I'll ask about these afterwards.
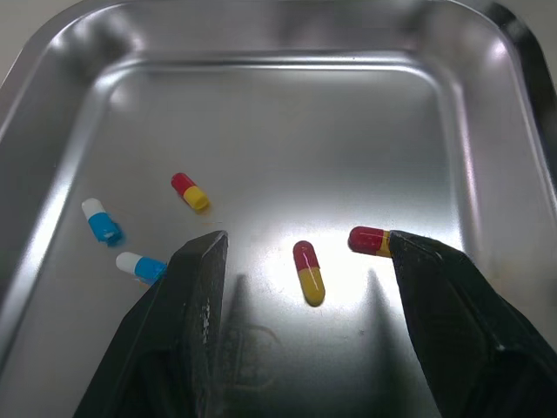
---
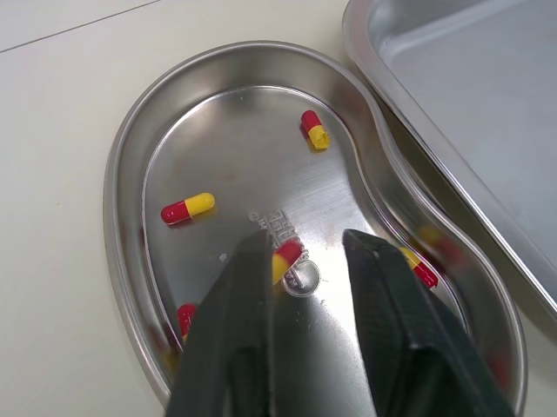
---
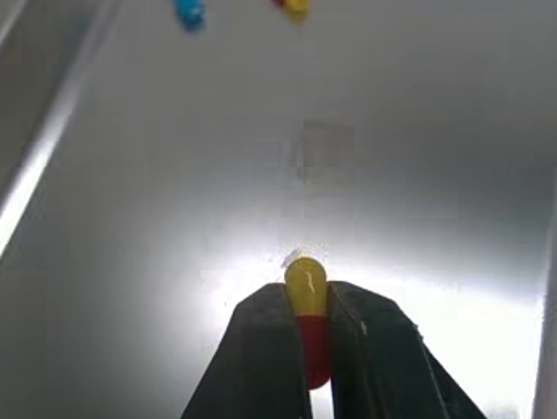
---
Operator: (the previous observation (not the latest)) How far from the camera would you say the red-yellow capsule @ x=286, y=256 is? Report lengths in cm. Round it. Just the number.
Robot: 13
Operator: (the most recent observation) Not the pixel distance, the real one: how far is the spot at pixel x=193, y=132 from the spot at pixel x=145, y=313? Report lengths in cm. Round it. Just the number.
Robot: 6
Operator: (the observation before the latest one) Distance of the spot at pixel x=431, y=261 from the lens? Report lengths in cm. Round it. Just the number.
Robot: 13
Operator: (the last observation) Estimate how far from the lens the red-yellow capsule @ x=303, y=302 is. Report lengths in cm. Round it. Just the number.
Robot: 10
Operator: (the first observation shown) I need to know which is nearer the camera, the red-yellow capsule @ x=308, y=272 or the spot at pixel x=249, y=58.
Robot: red-yellow capsule @ x=308, y=272
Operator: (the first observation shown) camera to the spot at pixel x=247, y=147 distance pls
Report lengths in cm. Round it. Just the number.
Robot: 15
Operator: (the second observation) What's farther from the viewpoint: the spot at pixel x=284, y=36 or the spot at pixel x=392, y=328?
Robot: spot at pixel x=284, y=36
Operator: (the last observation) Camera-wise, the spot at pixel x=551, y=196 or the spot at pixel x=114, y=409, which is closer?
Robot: spot at pixel x=114, y=409
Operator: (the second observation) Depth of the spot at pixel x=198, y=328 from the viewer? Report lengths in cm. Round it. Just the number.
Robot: 6
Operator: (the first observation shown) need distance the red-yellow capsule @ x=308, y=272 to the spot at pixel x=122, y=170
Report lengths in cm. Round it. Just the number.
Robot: 9
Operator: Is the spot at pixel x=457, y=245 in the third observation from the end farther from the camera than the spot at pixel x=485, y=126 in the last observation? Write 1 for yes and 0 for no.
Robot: 0
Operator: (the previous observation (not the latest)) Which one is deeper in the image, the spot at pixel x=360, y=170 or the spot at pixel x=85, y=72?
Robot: spot at pixel x=85, y=72
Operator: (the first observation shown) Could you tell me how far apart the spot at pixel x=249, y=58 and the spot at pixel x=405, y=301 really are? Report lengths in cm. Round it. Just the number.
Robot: 13
